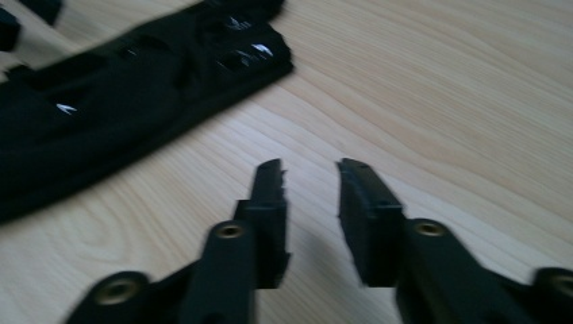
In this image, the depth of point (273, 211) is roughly 72 mm.
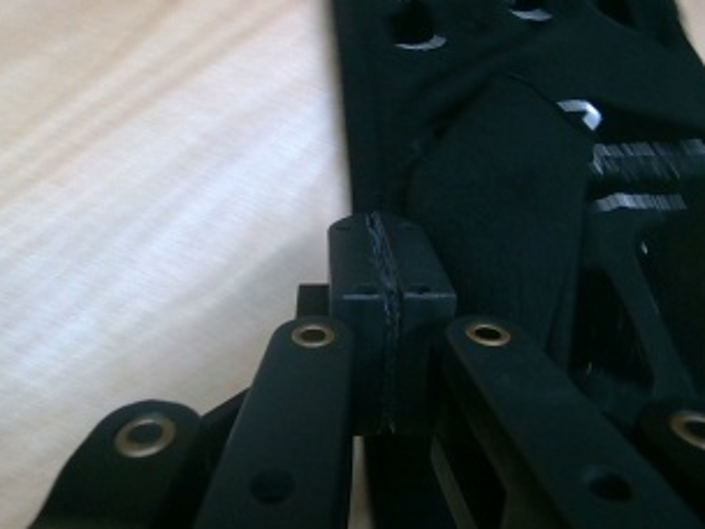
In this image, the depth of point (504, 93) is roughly 130 mm.
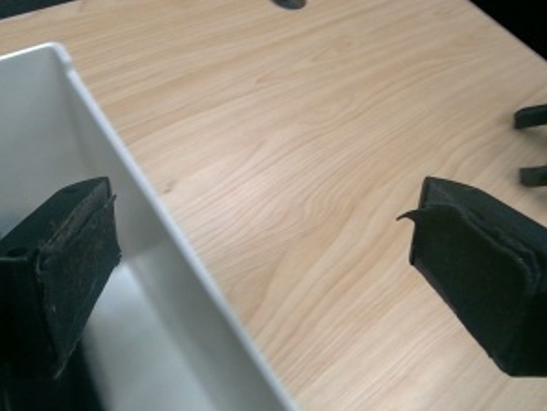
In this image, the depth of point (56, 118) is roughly 201 mm.
